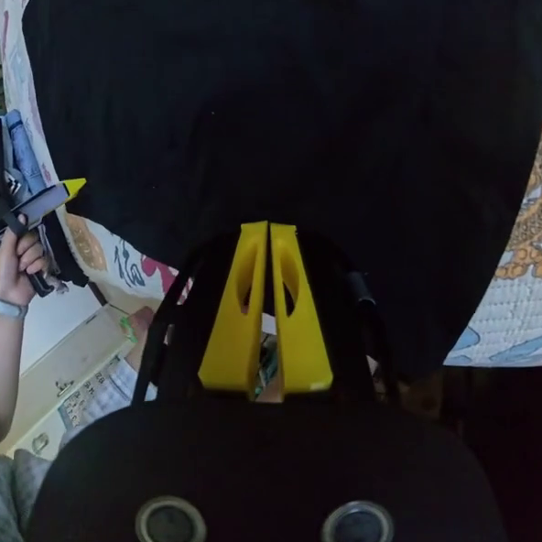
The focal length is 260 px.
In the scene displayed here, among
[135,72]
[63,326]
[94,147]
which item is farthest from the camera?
[63,326]

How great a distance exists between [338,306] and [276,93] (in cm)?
10.3

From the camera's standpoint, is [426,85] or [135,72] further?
[135,72]

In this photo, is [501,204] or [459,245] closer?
[501,204]

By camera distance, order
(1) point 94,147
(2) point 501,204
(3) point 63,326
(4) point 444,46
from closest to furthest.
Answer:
(4) point 444,46 → (2) point 501,204 → (1) point 94,147 → (3) point 63,326

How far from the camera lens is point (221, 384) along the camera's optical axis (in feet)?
0.205

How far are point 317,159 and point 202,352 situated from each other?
10.1 cm

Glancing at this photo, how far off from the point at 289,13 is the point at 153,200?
6.89 inches

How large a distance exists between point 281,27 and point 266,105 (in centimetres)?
4.1

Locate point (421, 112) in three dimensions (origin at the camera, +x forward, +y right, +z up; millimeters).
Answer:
(82, 64, 64)

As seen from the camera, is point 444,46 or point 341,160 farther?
point 341,160

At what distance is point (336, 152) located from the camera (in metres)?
0.111

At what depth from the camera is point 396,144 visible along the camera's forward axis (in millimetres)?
95

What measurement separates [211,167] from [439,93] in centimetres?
13.0

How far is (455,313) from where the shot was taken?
12.6 centimetres

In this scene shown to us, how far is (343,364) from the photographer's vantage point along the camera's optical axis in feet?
0.214

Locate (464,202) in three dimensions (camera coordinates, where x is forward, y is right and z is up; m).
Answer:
(0.094, 0.088, 0.028)

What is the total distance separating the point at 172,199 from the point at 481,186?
0.200 meters

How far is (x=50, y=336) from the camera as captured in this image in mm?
1937

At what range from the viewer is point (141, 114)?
0.501 feet

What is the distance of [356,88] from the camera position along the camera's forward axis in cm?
8.9

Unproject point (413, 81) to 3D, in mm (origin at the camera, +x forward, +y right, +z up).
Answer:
(75, 59, 75)

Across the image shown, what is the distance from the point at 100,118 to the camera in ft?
0.590
